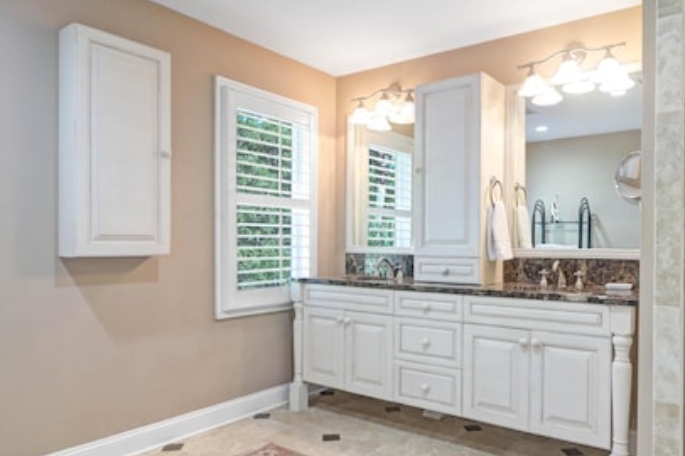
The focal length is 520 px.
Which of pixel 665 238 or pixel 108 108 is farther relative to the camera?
pixel 108 108

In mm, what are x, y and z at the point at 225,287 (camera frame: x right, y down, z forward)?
(-717, 381, 3383)

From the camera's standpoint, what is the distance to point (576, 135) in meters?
2.98

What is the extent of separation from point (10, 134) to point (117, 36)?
0.71 m

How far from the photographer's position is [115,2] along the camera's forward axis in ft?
9.71

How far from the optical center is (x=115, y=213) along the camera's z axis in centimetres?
275

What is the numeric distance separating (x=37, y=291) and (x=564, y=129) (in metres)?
2.92

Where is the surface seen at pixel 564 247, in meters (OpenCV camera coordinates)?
(1.34, 0.12, 2.99)

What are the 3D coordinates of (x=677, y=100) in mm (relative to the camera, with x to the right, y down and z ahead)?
(1024, -391, 1488)

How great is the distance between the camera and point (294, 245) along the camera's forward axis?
3803 mm

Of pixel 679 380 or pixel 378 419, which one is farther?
pixel 378 419

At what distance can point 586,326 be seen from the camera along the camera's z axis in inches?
89.4

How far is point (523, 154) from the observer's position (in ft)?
10.4

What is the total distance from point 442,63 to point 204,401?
269 cm

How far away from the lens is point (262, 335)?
3.63 metres

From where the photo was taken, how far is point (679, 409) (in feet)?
4.79

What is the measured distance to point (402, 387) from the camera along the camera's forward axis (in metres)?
2.97

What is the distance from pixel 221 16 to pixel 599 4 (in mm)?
2159

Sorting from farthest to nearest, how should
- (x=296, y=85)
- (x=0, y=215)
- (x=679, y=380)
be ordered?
(x=296, y=85) → (x=0, y=215) → (x=679, y=380)

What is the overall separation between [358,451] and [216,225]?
1.60 meters

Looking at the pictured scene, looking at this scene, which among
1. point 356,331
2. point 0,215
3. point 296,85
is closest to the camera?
point 0,215

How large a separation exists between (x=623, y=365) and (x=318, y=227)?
2.39 m

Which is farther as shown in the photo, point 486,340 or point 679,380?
point 486,340
